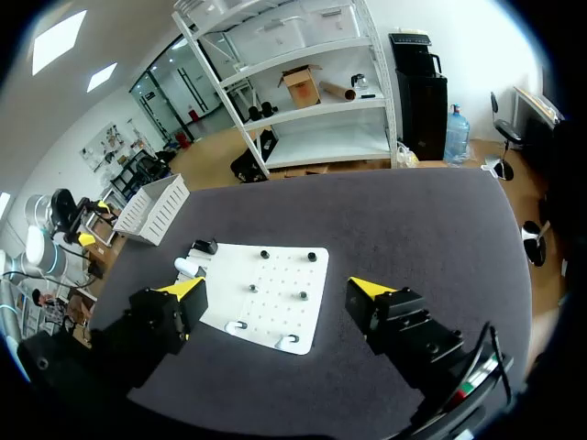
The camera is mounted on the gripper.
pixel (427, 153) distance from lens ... 1162 millimeters
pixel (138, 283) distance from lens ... 407 millimeters
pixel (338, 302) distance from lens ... 232 millimeters
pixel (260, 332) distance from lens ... 234 millimeters
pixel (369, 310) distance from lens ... 74 millimeters
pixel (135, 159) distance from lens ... 2698 millimeters
